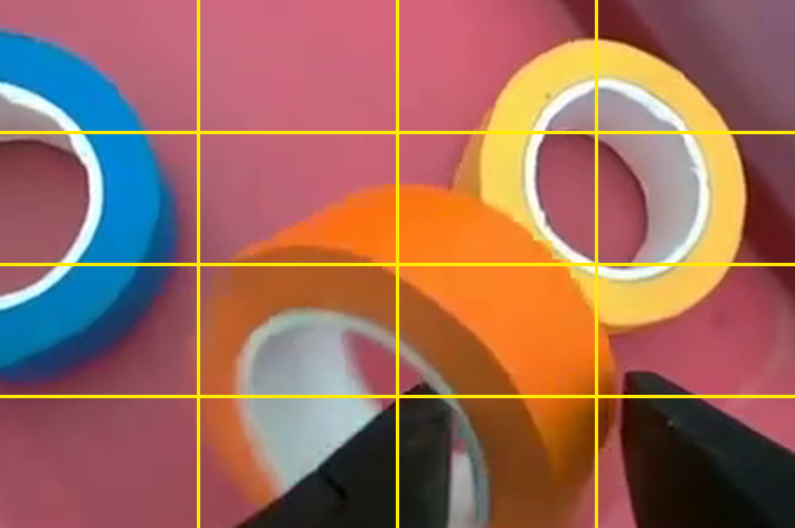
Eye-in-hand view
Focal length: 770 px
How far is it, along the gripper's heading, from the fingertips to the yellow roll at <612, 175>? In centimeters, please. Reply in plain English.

The yellow roll at <612, 175> is 9 centimetres ahead.

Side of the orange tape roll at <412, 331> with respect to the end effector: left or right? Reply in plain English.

Left, judging by the image.

